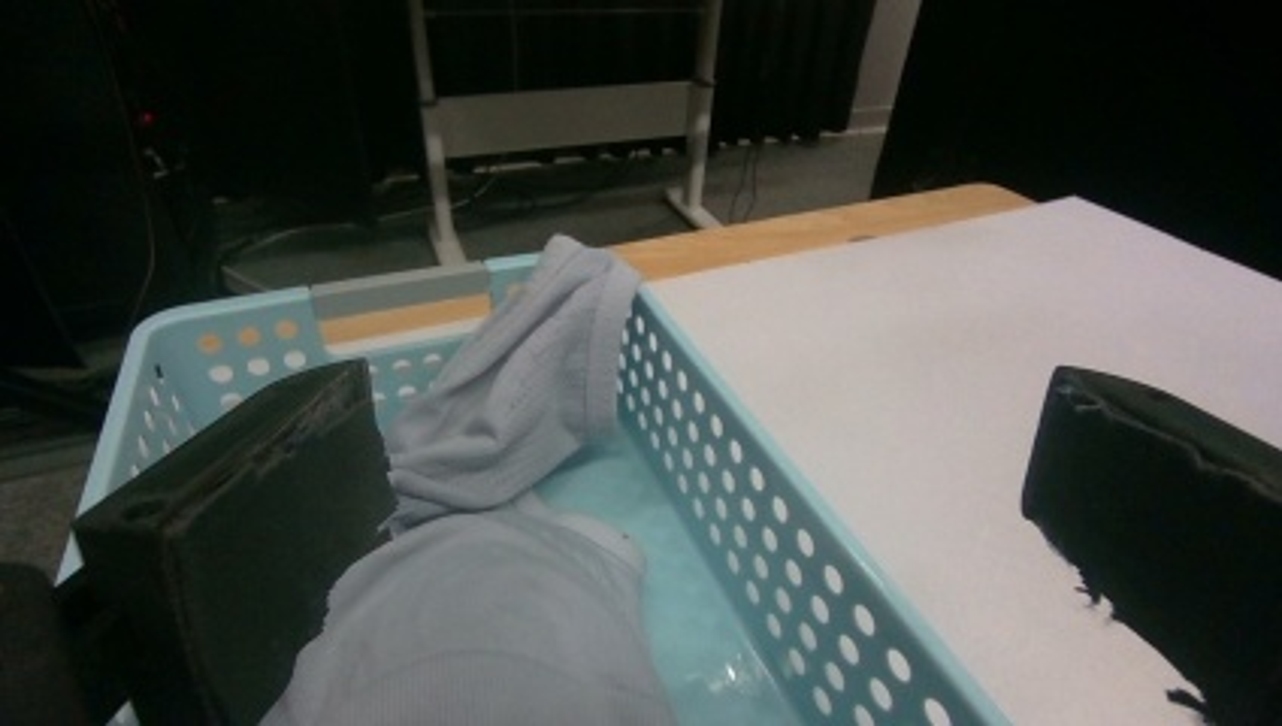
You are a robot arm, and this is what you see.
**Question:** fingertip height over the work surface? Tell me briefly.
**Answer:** The drop is 17.0cm.

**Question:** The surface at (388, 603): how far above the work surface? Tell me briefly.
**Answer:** Its height is 7.4cm.

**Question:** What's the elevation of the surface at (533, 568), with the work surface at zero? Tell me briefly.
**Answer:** It's 6.9cm up.

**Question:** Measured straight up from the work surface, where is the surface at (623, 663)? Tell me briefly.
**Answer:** Its height is 5.5cm.

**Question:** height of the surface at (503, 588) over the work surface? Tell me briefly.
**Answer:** Its height is 7.4cm.

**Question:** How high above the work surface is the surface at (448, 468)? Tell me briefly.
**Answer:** It's 6.0cm up.

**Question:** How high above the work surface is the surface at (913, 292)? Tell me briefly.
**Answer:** It's 0.0cm up.

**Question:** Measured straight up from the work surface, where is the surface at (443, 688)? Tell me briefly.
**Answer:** Its height is 7.7cm.

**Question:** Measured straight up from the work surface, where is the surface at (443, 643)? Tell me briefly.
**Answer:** Its height is 7.7cm.

